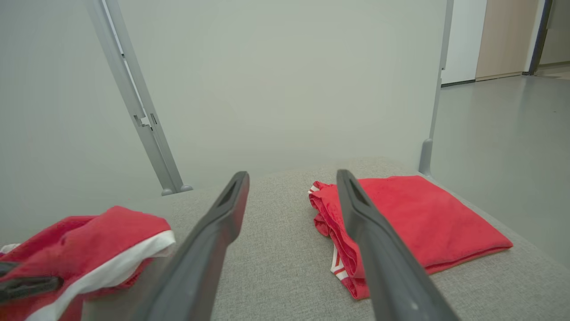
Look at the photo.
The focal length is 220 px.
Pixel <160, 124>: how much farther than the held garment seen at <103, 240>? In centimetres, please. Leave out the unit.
50.4

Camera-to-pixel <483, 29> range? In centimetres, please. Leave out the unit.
305.8

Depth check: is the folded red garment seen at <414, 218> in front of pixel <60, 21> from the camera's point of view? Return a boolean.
True

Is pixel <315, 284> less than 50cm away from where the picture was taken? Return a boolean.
True

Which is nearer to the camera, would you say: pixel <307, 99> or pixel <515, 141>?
pixel <307, 99>

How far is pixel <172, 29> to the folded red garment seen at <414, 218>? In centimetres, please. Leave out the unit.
72.3

